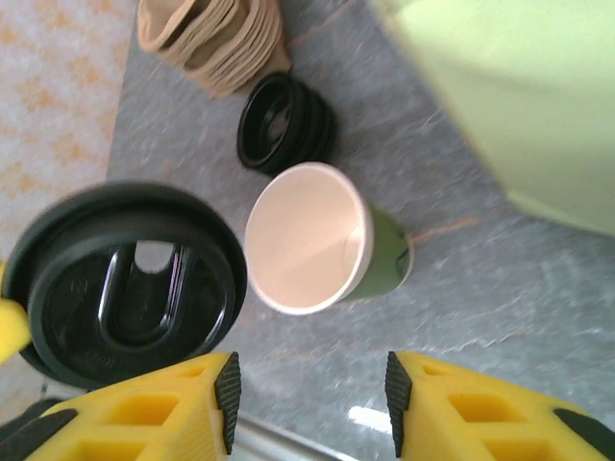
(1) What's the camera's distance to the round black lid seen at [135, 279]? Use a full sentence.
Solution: Measured from the camera, the round black lid seen at [135, 279] is 0.142 metres away.
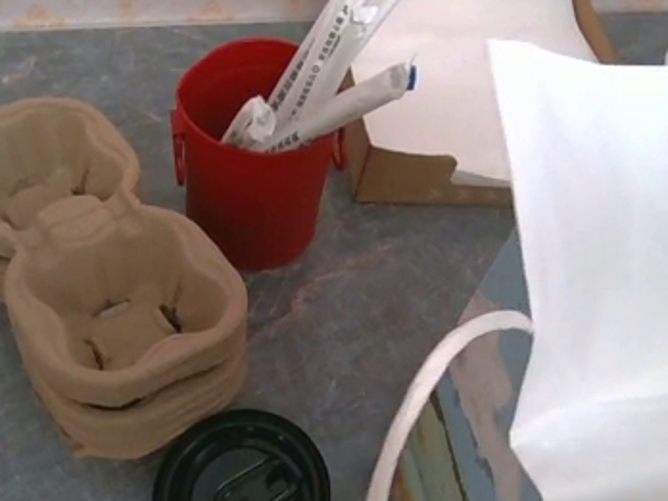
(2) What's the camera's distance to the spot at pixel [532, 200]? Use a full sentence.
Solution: Measured from the camera, the spot at pixel [532, 200] is 0.183 metres away.
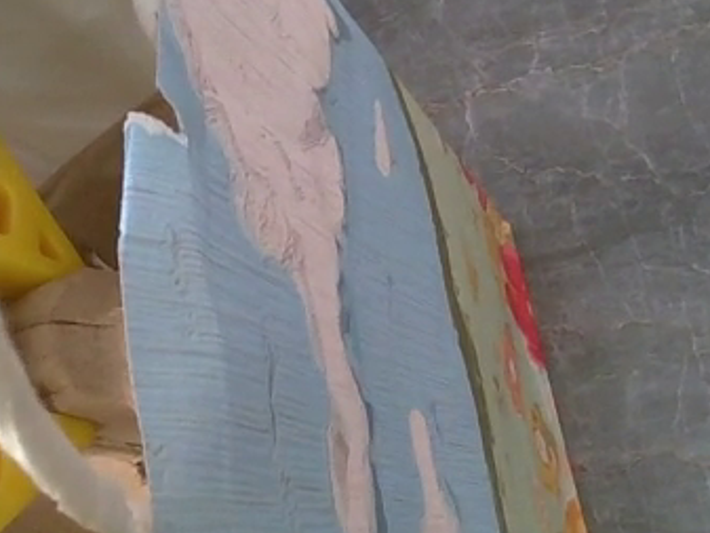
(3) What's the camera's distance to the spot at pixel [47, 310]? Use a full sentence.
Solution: Measured from the camera, the spot at pixel [47, 310] is 0.148 metres away.
